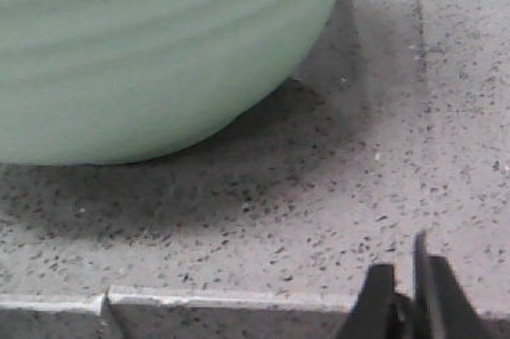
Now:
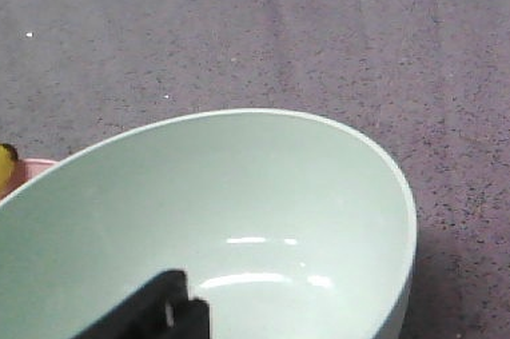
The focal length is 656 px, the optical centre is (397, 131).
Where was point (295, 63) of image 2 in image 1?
out of view
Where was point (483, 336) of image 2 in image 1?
[445, 57]
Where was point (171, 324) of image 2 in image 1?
on the gripper
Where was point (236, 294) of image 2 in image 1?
hidden
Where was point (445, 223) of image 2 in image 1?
out of view
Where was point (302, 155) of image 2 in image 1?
out of view
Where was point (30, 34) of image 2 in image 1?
out of view
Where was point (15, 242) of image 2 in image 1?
out of view
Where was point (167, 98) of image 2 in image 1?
out of view
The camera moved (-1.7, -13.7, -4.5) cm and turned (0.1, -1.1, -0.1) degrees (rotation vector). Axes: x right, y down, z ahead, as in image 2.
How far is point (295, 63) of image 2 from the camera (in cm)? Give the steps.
Match in image 1: out of view, so can't triangulate
Depth ≈ 59.6 cm
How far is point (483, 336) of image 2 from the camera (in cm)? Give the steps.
Match in image 1: (445, 57)
Lens distortion: small
Corrected for the turn = (445, 57) rotated by (-0.1, 1.1, 0.1) degrees = (458, 58)
Shift in y = 58 - 336 = -278 px
Pixels from centre = 58 - 131 = -73 px
Depth = (focal length * move down - pixels from centre * move ahead) / shift = (656 * (-13.7) - (-73) * (-4.5)) / (-278) = (-8987.2 - 328.5) / (-278) = -9315.7 / (-278) = 33.5 cm
